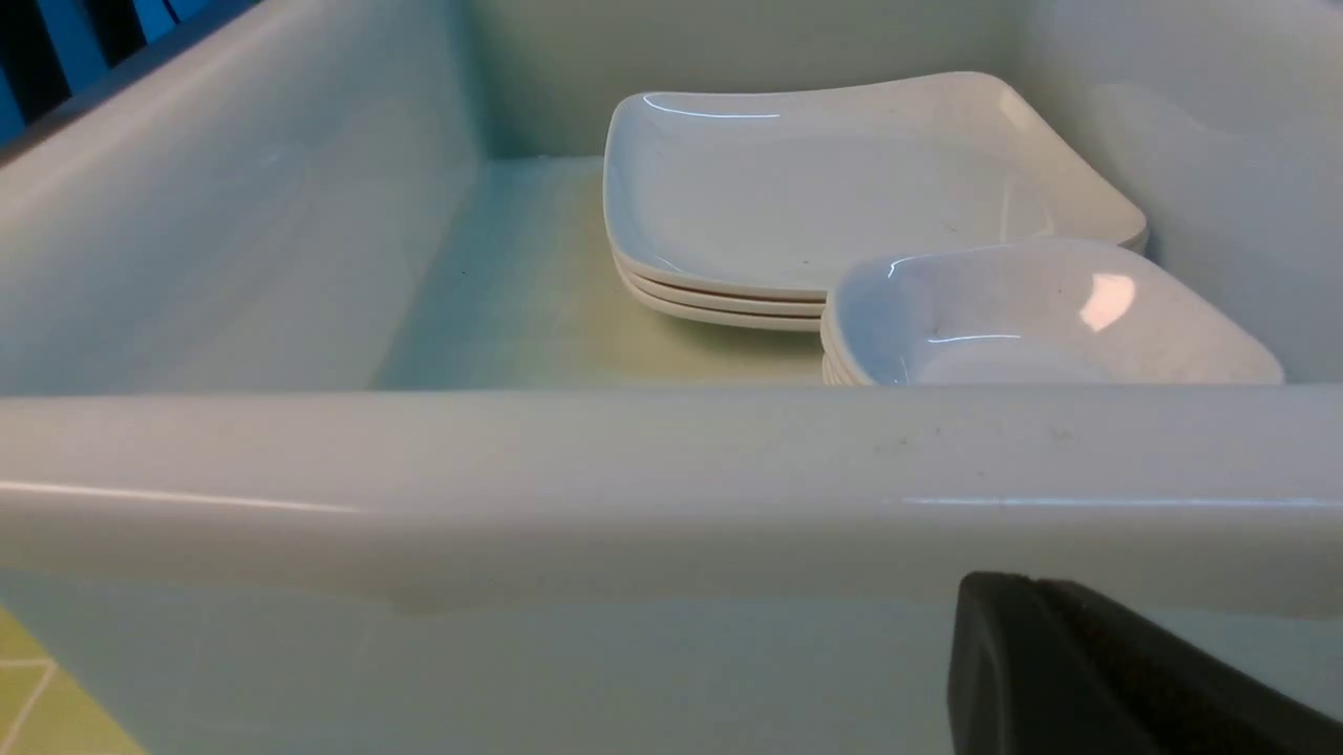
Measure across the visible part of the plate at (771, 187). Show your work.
True size ≈ 23.4 cm
Edge pixels: (604, 205), (1095, 172)
Size in the image = √((1095 - 604)² + (205 - 172)²) = 492 px
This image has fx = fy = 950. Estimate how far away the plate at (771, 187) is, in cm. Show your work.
Distance = focal length × true size / size in the image = 950 × 23.4 / 492 = 45.2 cm
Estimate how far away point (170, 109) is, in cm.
27.6
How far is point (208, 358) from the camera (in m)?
0.28
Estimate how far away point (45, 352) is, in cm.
21.7
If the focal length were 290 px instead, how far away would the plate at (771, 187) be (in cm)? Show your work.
Distance = focal length × true size / size in the image = 290 × 23.4 / 492 = 13.8 cm
